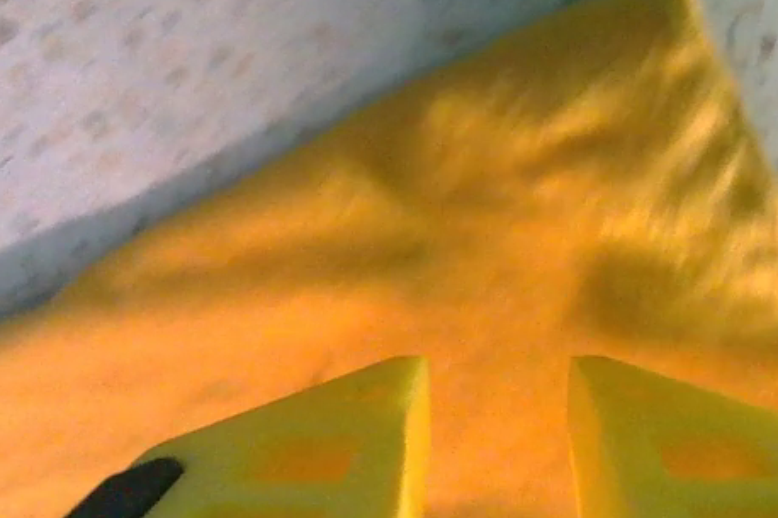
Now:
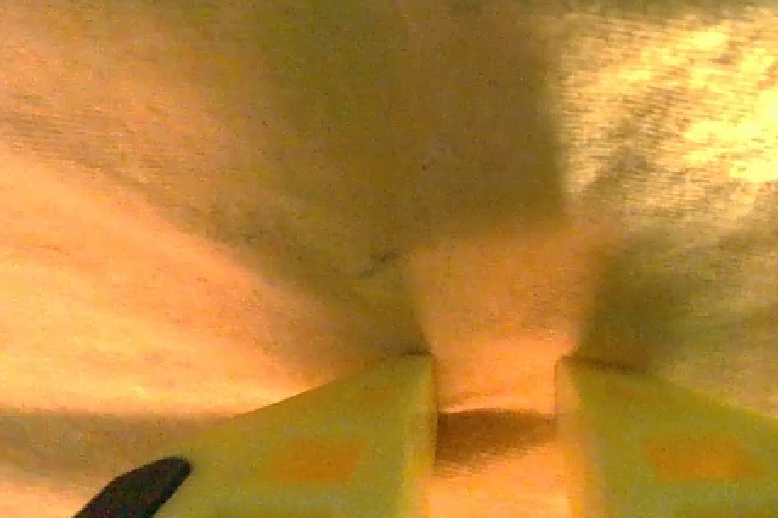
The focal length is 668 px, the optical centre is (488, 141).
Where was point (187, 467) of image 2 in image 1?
on the gripper
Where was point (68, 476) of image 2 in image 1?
out of view
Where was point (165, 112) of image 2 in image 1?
out of view
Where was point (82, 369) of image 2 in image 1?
out of view
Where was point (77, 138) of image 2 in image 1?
out of view
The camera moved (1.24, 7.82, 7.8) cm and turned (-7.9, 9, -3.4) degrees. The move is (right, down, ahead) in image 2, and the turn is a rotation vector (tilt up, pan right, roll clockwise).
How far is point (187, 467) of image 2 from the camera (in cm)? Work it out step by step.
Same point in image 1: it moves with the camera, so can't triangulate
Depth by eye: about 6.2 cm
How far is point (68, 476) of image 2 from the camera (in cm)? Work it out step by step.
Same point in image 1: out of view, so can't triangulate
Depth by eye: about 11.5 cm
